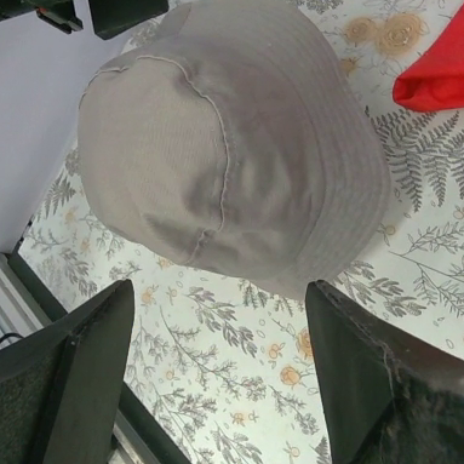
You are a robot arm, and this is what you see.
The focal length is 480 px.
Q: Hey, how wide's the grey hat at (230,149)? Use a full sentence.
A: The physical width of the grey hat at (230,149) comes out to 7.4 inches.
